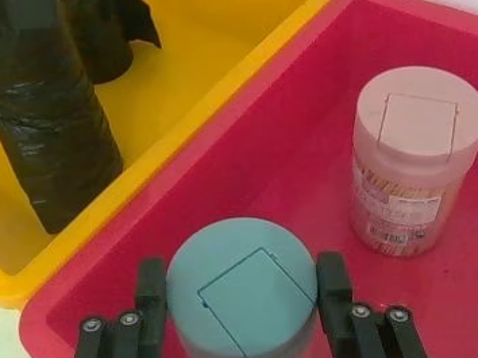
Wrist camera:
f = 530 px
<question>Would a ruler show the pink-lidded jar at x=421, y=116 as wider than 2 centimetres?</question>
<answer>yes</answer>
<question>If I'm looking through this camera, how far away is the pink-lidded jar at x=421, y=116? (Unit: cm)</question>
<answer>About 20.7 centimetres from the camera.</answer>
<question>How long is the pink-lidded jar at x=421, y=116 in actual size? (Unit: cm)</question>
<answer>It comes to about 8.8 centimetres.</answer>
